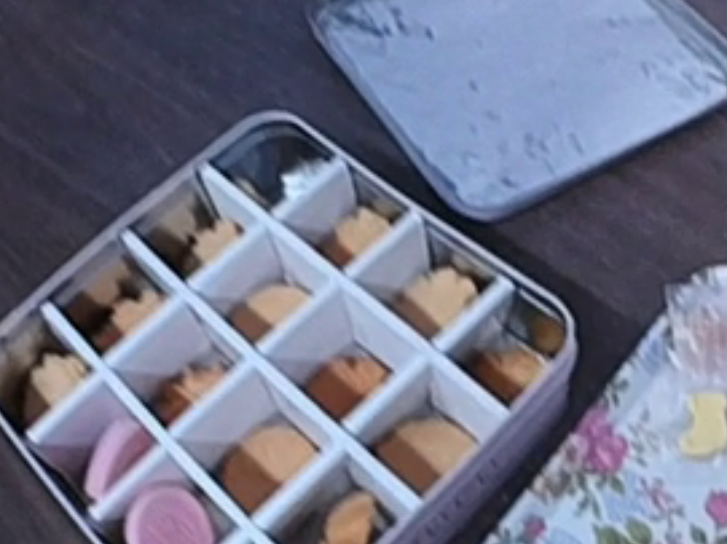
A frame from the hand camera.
Of the spot at pixel (663, 336) and the spot at pixel (376, 71), which one is farther from the camera?
[A] the spot at pixel (376, 71) [B] the spot at pixel (663, 336)
A
So how far away from us is the spot at pixel (38, 539) in this picture?
[A] 367 mm [B] 81 mm [C] 172 mm
A
What is the distance between the camera and the spot at pixel (143, 239)?
[A] 176 mm [B] 393 mm [C] 263 mm [D] 587 mm
B
does the spot at pixel (722, 392) sit further than 170 mm away from the lens
[A] No [B] Yes
B
